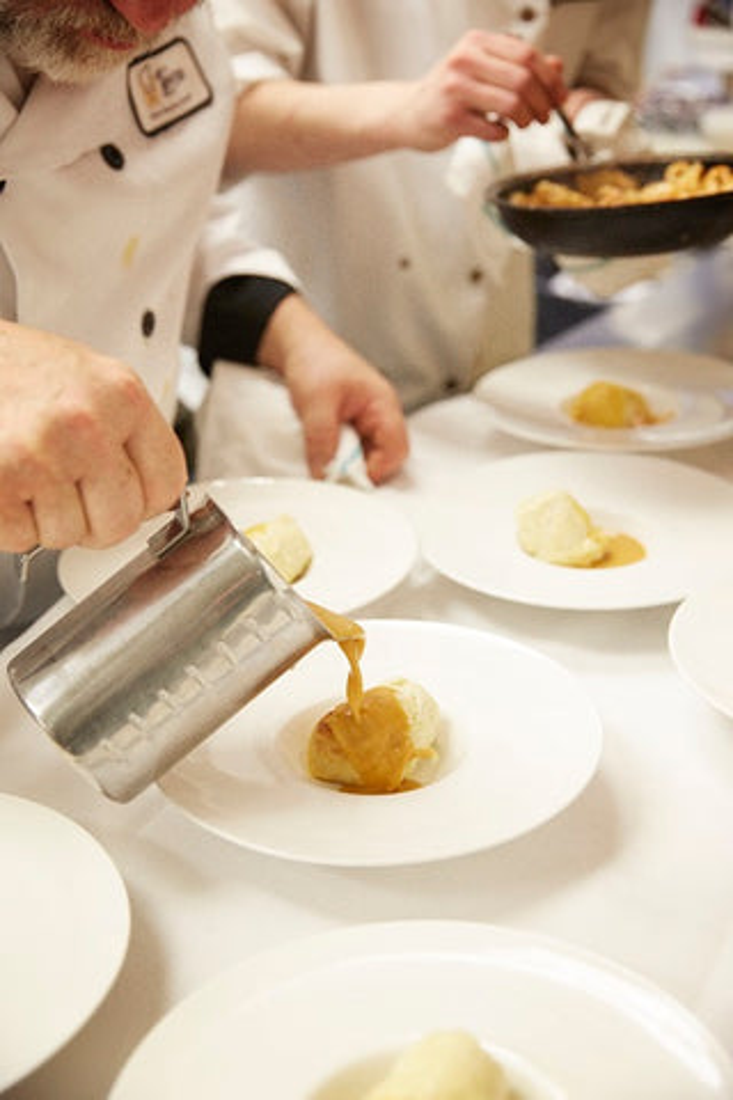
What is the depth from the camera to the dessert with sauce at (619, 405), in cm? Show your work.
Edge pixels: (566, 414), (659, 414)
True span across the line of sight ≈ 13.3 cm
Span in the image = 659 - 566 = 93 px
Focal length ≈ 1220 px
Depth = focal length × true span / span in the image = 1220 × 13.3 / 93 = 174.5 cm
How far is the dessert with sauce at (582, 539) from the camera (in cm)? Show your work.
Edge pixels: (532, 500), (631, 565)
True span across the line of sight ≈ 13.4 cm
Span in the image = √((631 - 532)² + (565 - 500)²) = 118 px
Depth = focal length × true span / span in the image = 1220 × 13.4 / 118 = 138.5 cm
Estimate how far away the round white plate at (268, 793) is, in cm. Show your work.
Edge pixels: (162, 779), (593, 777)
True span across the line of sight ≈ 35.1 cm
Span in the image = √((593 - 162)² + (779 - 777)²) = 431 px
Depth = focal length × true span / span in the image = 1220 × 35.1 / 431 = 99.4 cm
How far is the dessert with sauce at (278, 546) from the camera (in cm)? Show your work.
Edge pixels: (251, 525), (299, 582)
True span across the line of sight ≈ 8.2 cm
Span in the image = √((299 - 251)² + (582 - 525)²) = 75 px
Depth = focal length × true span / span in the image = 1220 × 8.2 / 75 = 133.4 cm
